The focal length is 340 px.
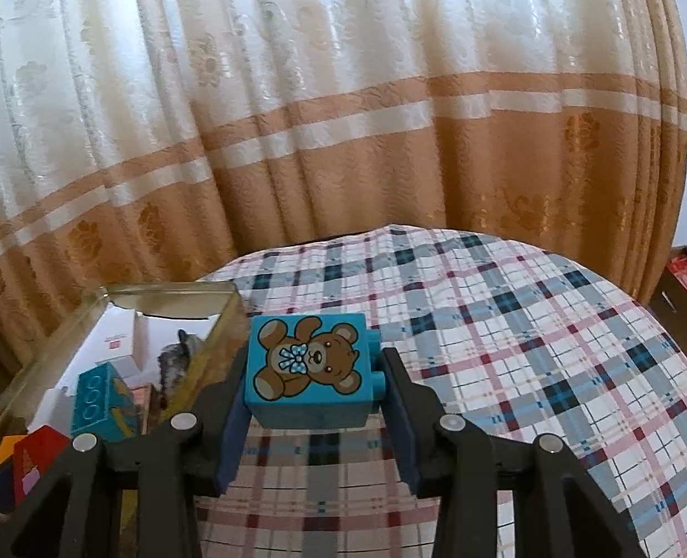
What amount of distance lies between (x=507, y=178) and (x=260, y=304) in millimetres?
458

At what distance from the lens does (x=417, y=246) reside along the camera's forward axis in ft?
1.256

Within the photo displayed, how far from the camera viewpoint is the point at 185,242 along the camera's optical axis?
53.7 centimetres

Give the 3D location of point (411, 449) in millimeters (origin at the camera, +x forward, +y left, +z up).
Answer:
(74, -17, -41)

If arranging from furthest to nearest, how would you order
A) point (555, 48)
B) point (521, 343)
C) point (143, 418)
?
point (555, 48) → point (521, 343) → point (143, 418)

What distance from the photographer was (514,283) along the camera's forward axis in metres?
0.297

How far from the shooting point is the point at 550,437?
0.224 feet

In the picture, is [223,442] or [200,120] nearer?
[223,442]

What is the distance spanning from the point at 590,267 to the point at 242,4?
0.777 meters

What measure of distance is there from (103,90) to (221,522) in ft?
1.814

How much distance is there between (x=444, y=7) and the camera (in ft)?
1.101

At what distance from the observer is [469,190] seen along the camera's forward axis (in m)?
0.472

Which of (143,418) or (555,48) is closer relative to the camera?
(143,418)

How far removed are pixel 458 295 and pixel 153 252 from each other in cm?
45.2

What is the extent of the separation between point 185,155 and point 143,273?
216 mm

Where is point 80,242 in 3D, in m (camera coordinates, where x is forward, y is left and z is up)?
(0.502, 0.491, 0.066)

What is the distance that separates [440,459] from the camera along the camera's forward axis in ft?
0.231

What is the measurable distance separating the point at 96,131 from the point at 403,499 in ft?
1.848

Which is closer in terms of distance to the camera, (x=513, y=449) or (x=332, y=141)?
(x=513, y=449)

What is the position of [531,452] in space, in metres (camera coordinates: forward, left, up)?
(0.068, -0.048, -0.043)

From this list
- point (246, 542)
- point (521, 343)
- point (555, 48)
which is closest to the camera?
point (246, 542)

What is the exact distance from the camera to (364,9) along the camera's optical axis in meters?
0.322

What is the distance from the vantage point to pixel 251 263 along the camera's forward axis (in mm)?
421
